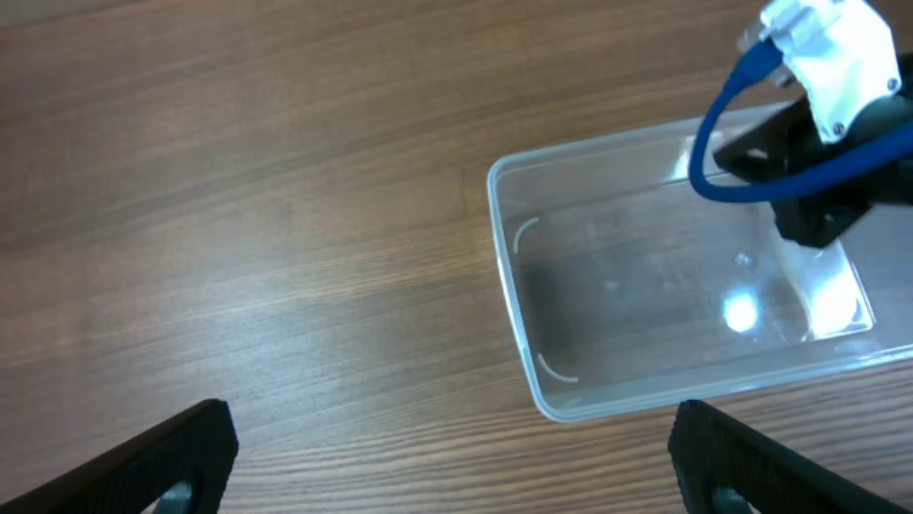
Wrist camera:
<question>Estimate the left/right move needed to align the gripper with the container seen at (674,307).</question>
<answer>right 7.3 inches</answer>
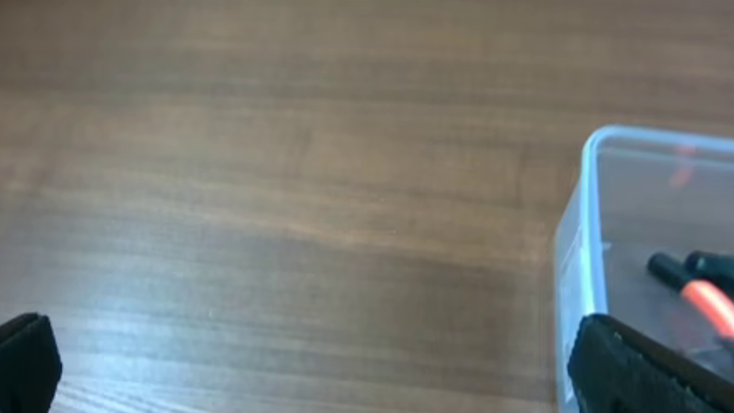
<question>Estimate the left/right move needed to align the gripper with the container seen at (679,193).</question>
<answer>right 8.9 inches</answer>
